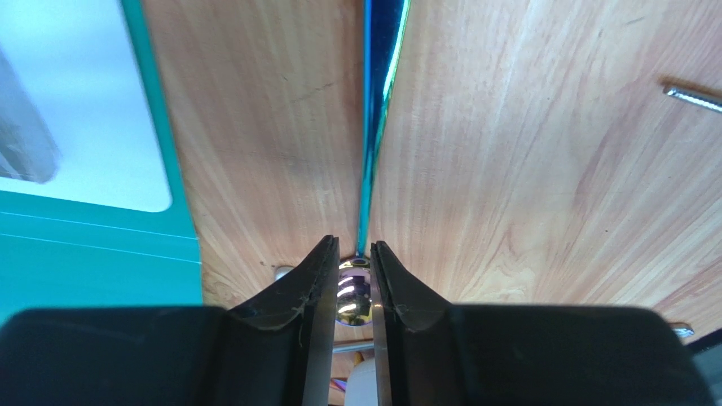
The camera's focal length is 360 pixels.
Measured from the camera, the point at (441,219) is 0.176 m away.
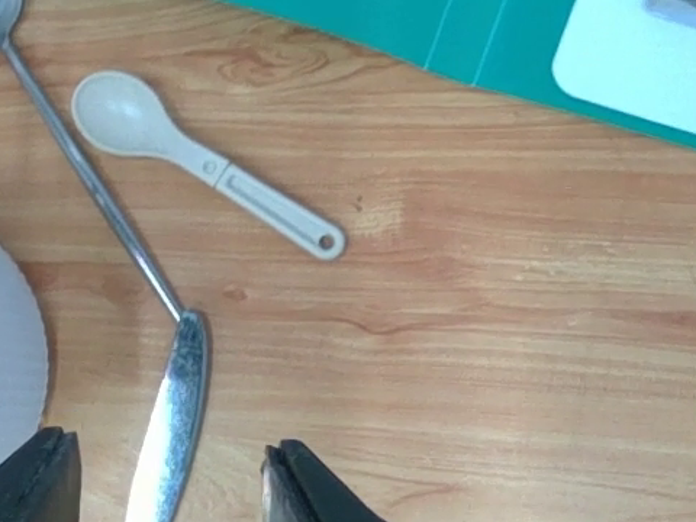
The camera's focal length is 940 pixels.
Measured from the camera, the point at (326,189) is 0.399 m away.
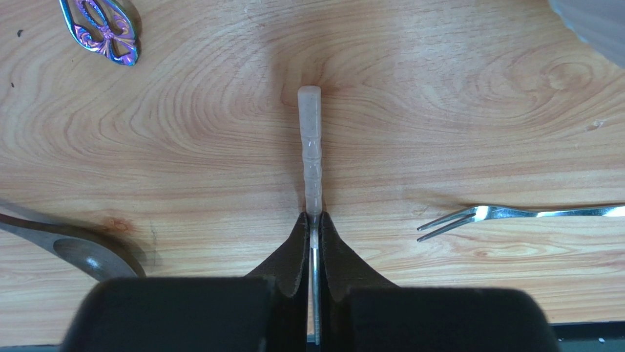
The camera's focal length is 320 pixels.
Measured from the camera, the point at (36,33) is 0.105 m away.
